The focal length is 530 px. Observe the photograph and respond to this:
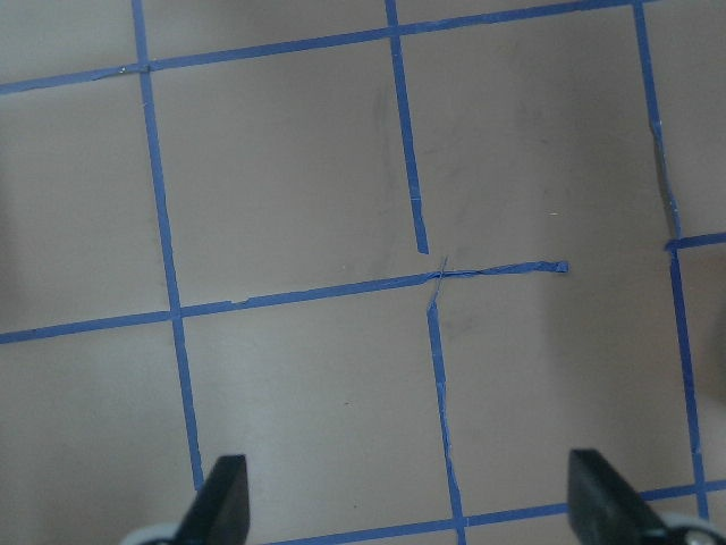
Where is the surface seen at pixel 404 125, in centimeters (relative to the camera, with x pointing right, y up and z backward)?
(3.8, 14.2, -51.1)

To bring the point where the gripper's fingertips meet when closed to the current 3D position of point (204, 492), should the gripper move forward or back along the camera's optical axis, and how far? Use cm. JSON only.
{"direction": "back", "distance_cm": 3.6}

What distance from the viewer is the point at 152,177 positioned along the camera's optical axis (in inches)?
20.07

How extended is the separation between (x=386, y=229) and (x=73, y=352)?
325mm

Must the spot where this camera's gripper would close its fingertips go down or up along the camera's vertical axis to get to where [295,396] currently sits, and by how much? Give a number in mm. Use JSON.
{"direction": "down", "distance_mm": 63}

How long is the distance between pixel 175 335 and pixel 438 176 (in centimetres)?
29.7

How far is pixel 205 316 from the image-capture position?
51.0 centimetres

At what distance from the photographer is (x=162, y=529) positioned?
513 millimetres

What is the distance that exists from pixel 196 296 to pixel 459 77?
0.331m

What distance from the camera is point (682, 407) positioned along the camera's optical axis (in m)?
0.513

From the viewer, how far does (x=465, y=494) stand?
1.684 ft

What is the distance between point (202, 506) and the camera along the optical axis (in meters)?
0.117

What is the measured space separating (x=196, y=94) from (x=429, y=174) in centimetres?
23.7

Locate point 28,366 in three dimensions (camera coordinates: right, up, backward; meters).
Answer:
(-0.326, -0.091, -0.509)

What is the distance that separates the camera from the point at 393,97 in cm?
51.0

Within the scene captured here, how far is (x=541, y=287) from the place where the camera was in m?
0.512

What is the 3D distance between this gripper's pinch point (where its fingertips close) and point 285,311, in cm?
36.3

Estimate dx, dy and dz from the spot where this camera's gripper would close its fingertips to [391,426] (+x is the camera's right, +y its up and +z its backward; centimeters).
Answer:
(1.4, -9.2, -35.2)

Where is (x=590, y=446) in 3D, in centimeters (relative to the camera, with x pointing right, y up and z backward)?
(21.9, -17.0, -51.3)

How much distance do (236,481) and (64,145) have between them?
489 mm

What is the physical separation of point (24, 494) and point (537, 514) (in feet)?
1.645

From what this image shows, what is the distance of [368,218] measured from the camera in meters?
0.511
